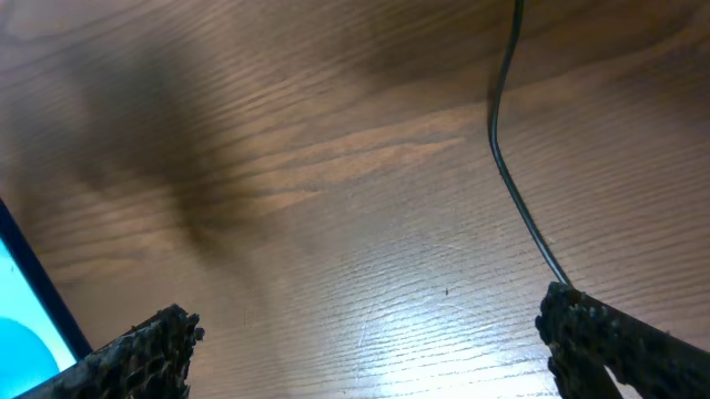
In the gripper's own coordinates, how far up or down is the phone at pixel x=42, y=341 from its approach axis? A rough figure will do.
You'd move 4 cm down.

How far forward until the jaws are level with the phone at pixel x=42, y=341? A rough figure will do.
3 cm more.

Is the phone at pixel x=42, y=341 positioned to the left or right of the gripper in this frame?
My answer: left.

